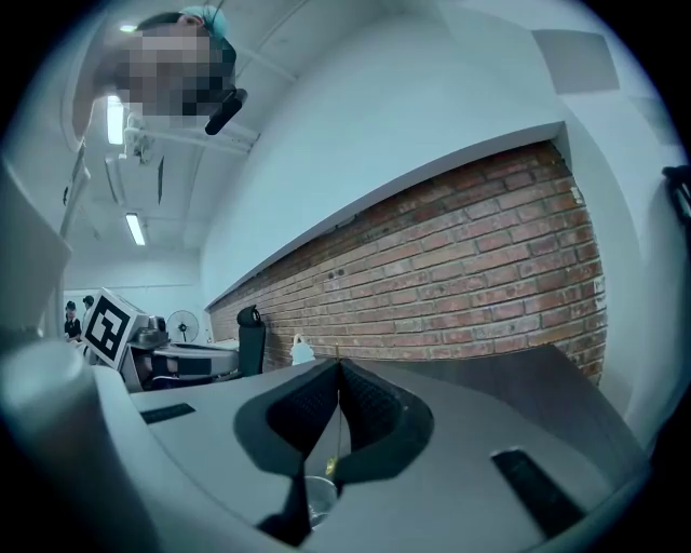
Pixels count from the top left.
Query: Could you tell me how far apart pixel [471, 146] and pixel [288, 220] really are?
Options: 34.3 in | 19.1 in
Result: 34.3 in
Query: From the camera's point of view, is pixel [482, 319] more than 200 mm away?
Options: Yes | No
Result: Yes
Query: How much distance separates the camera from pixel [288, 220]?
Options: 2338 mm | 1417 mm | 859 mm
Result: 859 mm
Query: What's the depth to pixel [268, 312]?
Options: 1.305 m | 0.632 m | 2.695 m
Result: 1.305 m
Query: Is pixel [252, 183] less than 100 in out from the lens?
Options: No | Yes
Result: Yes
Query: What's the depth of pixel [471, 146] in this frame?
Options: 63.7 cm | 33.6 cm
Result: 33.6 cm
